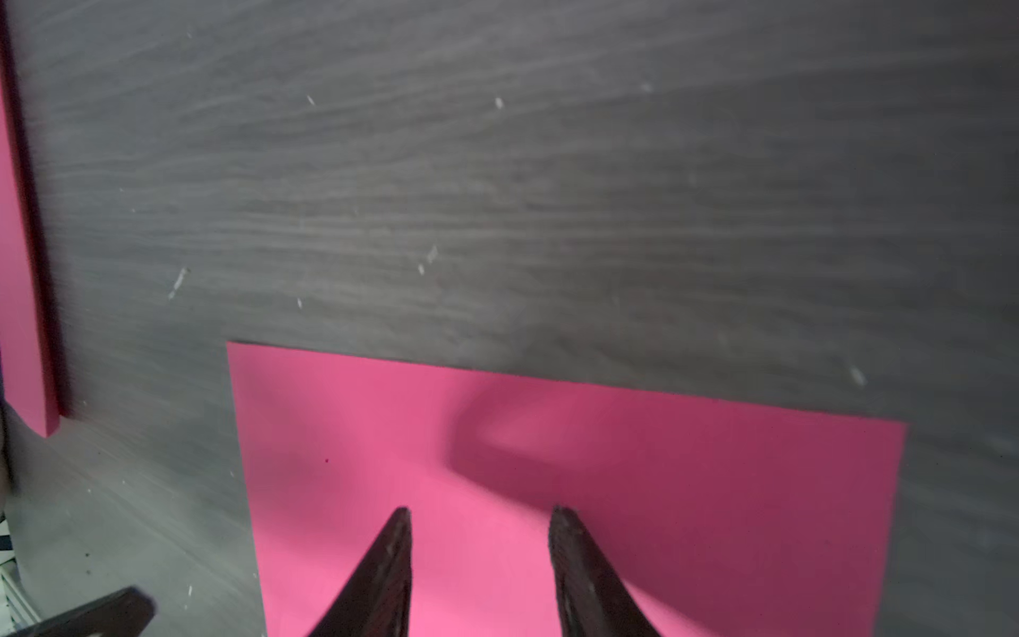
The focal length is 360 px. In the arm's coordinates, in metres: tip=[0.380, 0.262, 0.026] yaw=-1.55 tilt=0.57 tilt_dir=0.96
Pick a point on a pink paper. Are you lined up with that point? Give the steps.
Pink paper: at (730, 502)
Where the gripper would land: (509, 506)
Gap right in the image ~ 0.052 m
Gap up in the image ~ 0.017 m
Image right, in the arm's axes = (cos(yaw), sin(yaw)) = (cos(-1.55), sin(-1.55)) = (0.021, -1.000)
Image up, in the arm's axes = (-sin(yaw), cos(yaw)) = (1.000, 0.021)
Move = gap right * image right + gap up * image up = 0.052 * (0.021, -1.000) + 0.017 * (1.000, 0.021) = (0.018, -0.052) m
New position = tip + move = (0.380, 0.262) + (0.018, -0.052) = (0.398, 0.210) m
Distance to move = sqrt(0.018**2 + (-0.052)**2) = 0.055 m
Lined up (within 0.02 m)? 0.055 >= 0.02, so no
